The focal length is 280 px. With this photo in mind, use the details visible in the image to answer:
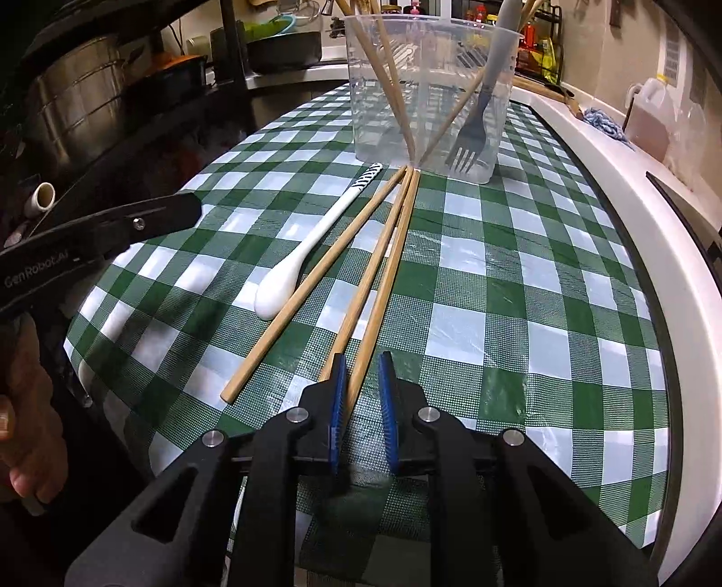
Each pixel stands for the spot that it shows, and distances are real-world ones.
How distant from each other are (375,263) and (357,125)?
15.8 cm

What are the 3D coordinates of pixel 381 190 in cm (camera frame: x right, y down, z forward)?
(1.7, -8.5, 21.2)

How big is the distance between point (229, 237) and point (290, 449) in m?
0.17

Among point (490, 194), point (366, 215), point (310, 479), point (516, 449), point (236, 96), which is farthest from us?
point (236, 96)

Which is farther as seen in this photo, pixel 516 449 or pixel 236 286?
pixel 236 286

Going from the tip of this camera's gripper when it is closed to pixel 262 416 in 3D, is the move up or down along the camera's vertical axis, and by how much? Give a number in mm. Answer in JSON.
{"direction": "down", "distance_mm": 19}

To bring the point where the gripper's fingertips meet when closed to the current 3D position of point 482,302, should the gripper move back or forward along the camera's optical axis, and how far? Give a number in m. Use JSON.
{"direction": "forward", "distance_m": 0.019}

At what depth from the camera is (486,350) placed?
0.13m

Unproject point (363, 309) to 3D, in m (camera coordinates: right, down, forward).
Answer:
(0.001, 0.008, 0.148)

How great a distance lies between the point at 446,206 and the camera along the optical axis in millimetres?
205

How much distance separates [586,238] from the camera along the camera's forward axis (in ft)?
0.60

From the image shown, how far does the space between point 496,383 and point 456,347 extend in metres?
0.03

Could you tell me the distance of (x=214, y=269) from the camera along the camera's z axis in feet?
0.57

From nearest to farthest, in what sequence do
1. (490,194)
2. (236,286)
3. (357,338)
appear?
(357,338)
(236,286)
(490,194)

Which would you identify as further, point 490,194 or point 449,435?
point 490,194

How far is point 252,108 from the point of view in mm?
688

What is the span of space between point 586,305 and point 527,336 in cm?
6.3

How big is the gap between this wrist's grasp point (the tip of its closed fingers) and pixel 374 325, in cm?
2.4

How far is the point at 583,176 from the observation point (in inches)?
10.35

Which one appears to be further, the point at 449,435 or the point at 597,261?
the point at 597,261

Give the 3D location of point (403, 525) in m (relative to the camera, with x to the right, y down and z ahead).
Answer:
(0.017, 0.094, 0.083)

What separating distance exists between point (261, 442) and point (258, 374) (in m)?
0.07

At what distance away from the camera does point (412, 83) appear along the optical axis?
0.18m

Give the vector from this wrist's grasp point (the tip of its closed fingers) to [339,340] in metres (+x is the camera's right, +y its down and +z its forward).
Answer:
(-0.012, -0.014, 0.006)

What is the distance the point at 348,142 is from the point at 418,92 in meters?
0.12

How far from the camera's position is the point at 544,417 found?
10.5 centimetres

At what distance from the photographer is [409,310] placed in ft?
0.49
